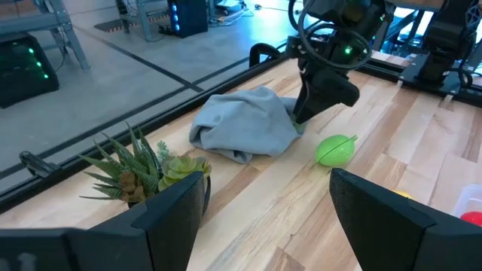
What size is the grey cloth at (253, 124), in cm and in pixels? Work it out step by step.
True span ≈ 18.3 cm
Edges: (189, 136), (290, 118)
Span in pixels = √((290 - 189)² + (136 - 118)²) = 103 px
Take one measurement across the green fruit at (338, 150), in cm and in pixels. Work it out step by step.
True span ≈ 5.7 cm
Edges: (316, 149), (353, 151)
Span in pixels = √((353 - 316)² + (151 - 149)²) = 37 px
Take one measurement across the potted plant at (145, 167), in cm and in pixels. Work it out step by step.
True span ≈ 13.4 cm
Edges: (94, 165), (210, 171)
Span in pixels = √((210 - 94)² + (171 - 165)²) = 116 px
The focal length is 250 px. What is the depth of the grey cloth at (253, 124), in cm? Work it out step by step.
Distance = focal length · true span / span in pixels = 250 · 18.3 / 103 = 44.4 cm
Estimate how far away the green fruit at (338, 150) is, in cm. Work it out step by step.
Distance = focal length · true span / span in pixels = 250 · 5.7 / 37 = 38.5 cm
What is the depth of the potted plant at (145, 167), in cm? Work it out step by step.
Distance = focal length · true span / span in pixels = 250 · 13.4 / 116 = 28.9 cm
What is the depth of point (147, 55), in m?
2.959
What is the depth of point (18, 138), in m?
1.800
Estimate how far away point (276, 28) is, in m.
3.712
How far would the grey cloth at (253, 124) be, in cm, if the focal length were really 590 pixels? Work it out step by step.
Distance = focal length · true span / span in pixels = 590 · 18.3 / 103 = 104.8 cm
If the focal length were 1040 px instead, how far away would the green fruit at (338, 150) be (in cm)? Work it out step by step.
Distance = focal length · true span / span in pixels = 1040 · 5.7 / 37 = 160.2 cm
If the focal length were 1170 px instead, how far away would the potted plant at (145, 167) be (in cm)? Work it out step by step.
Distance = focal length · true span / span in pixels = 1170 · 13.4 / 116 = 135.2 cm
